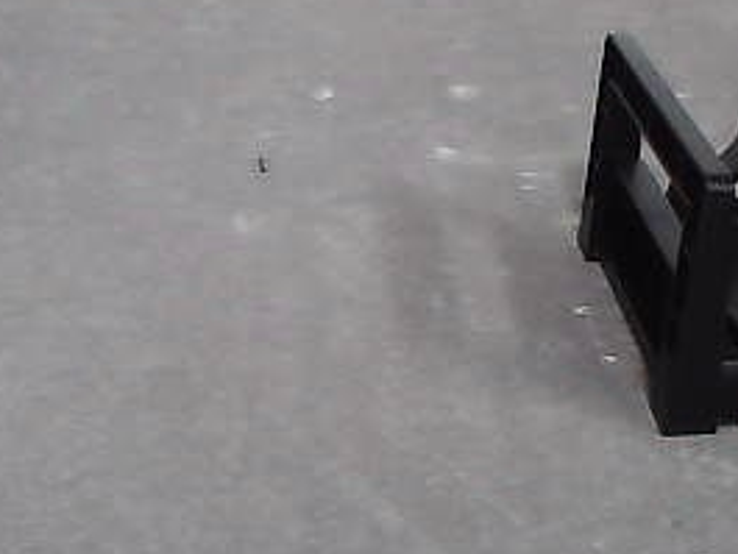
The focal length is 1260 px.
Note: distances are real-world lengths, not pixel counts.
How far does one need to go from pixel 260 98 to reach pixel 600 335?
0.776 ft

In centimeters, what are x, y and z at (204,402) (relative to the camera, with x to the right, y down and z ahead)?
(-4.8, 3.7, 37.0)

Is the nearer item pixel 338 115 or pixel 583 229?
pixel 583 229

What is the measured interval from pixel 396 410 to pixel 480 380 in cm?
3.1

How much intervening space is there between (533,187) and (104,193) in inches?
6.61

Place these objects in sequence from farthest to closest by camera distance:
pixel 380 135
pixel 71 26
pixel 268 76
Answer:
pixel 71 26, pixel 268 76, pixel 380 135

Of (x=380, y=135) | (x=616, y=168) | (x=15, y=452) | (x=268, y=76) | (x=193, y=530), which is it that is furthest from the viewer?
(x=268, y=76)

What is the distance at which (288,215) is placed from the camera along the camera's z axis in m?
0.478

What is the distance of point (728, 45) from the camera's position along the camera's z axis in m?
0.659

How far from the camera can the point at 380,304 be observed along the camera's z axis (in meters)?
0.423

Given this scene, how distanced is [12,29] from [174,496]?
399 mm

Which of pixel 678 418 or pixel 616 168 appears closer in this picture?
pixel 678 418

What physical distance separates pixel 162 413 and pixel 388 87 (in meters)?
0.275

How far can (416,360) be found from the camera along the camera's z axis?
1.292ft

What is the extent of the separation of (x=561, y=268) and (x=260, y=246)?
0.353ft

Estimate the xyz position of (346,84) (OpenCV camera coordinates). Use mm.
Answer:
(-10, -90, 600)

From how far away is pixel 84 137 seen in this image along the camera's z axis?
0.537 metres

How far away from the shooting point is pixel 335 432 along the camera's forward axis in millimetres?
358

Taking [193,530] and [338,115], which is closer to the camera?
[193,530]

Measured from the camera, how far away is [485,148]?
1.765 ft

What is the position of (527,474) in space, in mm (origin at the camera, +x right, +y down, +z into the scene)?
(44, 54, 344)

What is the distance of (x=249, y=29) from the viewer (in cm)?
66.7

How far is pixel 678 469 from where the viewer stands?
0.348 m
